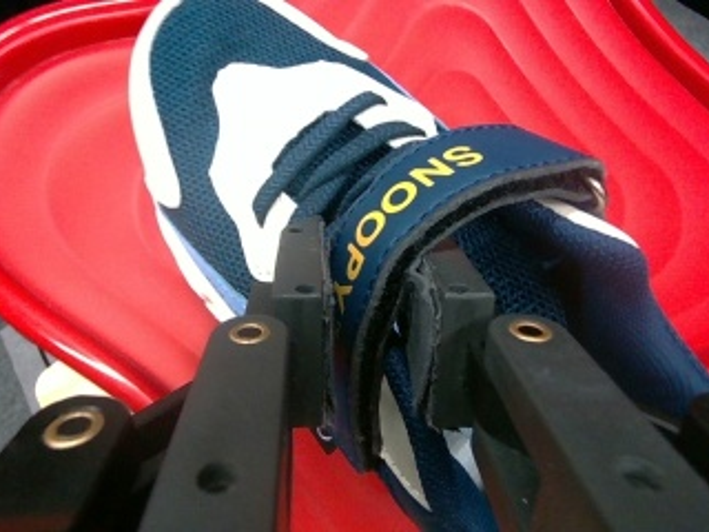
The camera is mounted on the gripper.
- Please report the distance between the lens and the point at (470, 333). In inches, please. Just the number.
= 3.3
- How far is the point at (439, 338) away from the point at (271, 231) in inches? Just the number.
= 2.9
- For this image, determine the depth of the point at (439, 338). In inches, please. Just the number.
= 3.3
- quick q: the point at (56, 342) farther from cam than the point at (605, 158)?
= No
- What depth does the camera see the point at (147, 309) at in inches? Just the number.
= 6.8
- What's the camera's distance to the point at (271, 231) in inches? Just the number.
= 5.6
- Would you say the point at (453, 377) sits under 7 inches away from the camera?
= Yes
